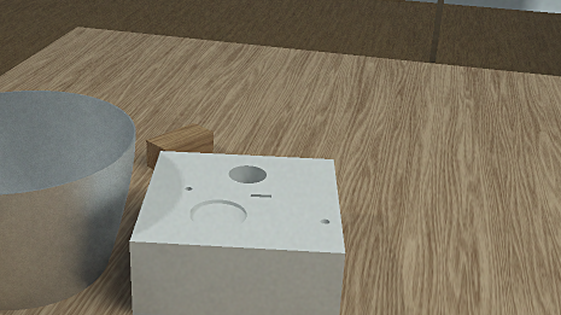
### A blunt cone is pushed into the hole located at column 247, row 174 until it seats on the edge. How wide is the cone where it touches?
Around 3.9 centimetres

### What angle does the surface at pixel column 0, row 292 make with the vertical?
Around 17 deg

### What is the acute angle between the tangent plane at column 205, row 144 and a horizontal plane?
Around 90 deg

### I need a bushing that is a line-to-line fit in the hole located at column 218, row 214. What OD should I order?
Around 5.3 centimetres

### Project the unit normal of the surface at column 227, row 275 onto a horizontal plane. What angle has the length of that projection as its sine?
Around 90 deg

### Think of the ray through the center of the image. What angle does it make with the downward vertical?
Around 63 deg

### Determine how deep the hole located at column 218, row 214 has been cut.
Around 0.4 centimetres

